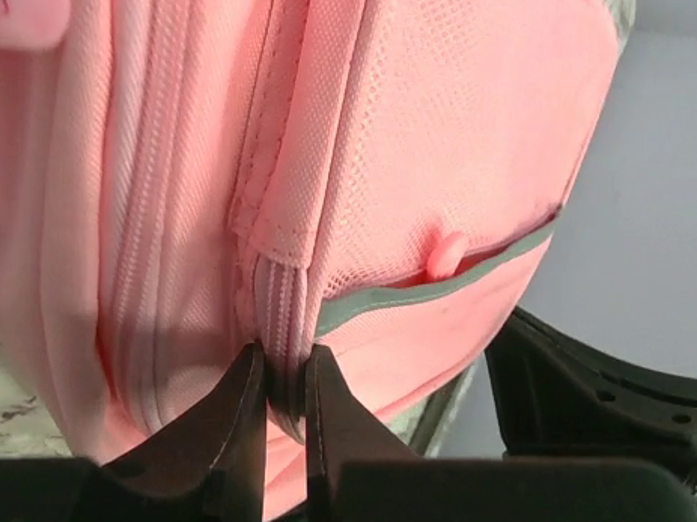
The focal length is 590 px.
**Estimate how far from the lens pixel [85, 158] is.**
4.2 inches

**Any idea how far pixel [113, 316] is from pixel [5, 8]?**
2.4 inches

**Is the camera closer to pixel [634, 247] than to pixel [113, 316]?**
no

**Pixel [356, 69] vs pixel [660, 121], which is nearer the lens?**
pixel [356, 69]

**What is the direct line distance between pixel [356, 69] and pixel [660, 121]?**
35.8 inches

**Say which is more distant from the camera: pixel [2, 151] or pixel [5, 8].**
pixel [2, 151]

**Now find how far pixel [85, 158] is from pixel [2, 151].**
1.1 inches

